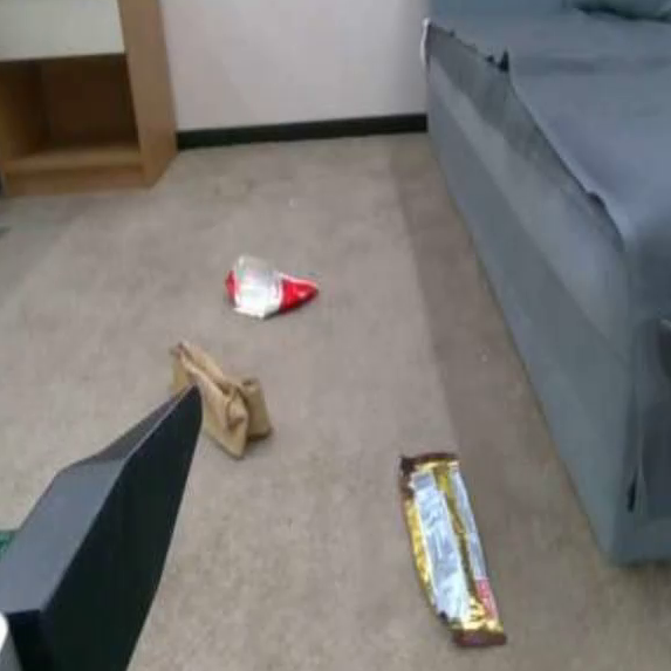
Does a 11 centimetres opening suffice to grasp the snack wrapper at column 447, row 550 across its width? yes
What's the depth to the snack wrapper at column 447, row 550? Estimated at 57 centimetres.
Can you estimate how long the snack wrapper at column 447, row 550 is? It measures roughly 19 centimetres.
